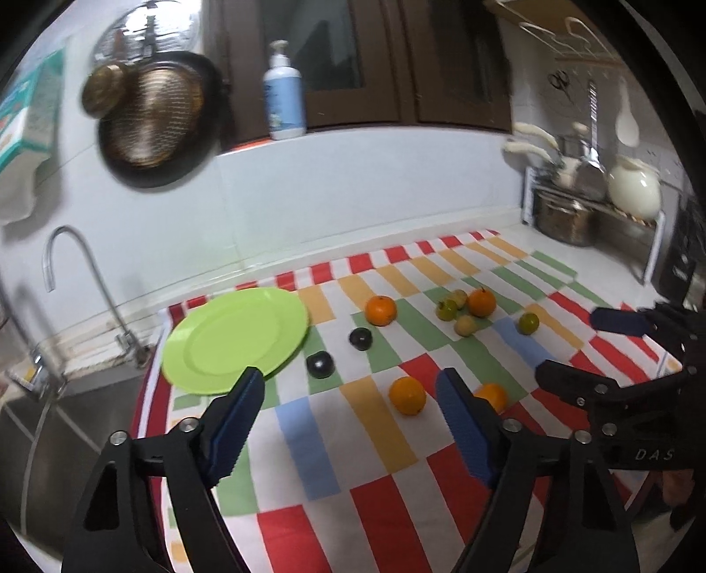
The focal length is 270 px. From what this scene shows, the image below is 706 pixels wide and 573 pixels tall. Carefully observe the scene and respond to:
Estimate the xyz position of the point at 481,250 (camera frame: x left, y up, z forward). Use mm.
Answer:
(-275, 103, 512)

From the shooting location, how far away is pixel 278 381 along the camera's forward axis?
0.944 ft

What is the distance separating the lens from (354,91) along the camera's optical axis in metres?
0.419

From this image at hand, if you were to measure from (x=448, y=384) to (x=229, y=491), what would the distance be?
0.211 metres

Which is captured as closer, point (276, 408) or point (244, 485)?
point (244, 485)

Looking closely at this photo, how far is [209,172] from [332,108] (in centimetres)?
26.2

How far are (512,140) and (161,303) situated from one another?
2.858ft

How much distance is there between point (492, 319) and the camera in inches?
12.96

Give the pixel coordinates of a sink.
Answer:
[53, 436]

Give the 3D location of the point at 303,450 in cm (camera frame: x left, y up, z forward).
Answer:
(4.1, -13.4, 21.2)

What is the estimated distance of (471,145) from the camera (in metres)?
0.488

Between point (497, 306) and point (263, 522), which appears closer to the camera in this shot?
point (263, 522)

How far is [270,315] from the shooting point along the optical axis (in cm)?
38.8

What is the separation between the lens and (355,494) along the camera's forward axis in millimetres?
174

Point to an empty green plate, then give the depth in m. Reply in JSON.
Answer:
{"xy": [233, 337], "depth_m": 0.355}

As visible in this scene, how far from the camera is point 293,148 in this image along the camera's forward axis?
384 mm

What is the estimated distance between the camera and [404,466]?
18.9cm

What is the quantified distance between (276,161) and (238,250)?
0.538 feet

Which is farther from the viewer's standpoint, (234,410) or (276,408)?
(276,408)
